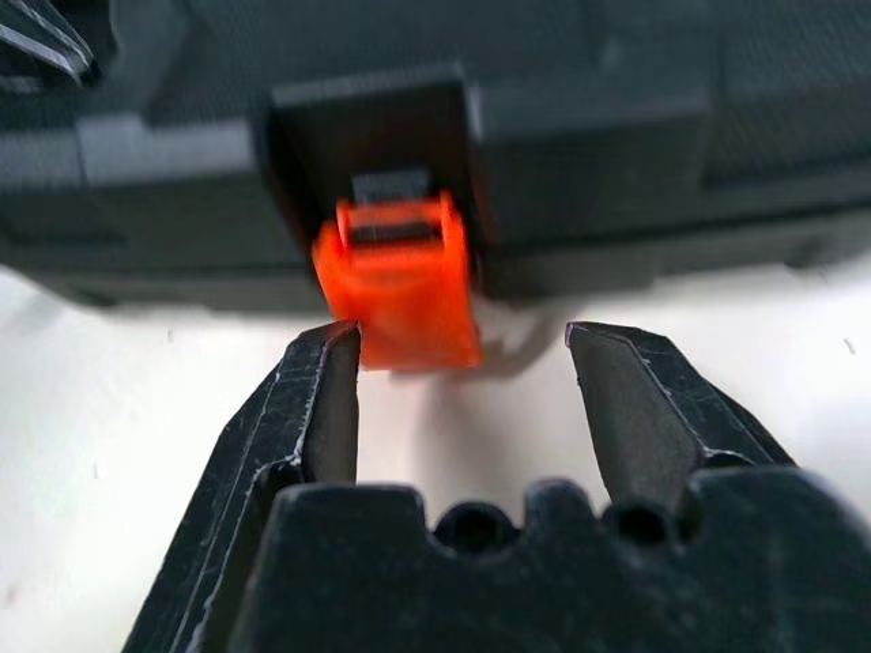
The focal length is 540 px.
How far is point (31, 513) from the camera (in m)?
0.124
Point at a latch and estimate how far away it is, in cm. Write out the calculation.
Position in the image: (403, 293)
Endpoints: (325, 296), (468, 276)
Apparent size = √((468 − 325)² + (296 − 276)²) = 144 px
Real size ≈ 3.0 cm
Depth = focal length × real size / apparent size = 540 × 3.0 / 144 = 11.2 cm
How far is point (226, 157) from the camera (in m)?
0.092
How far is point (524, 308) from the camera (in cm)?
14.1
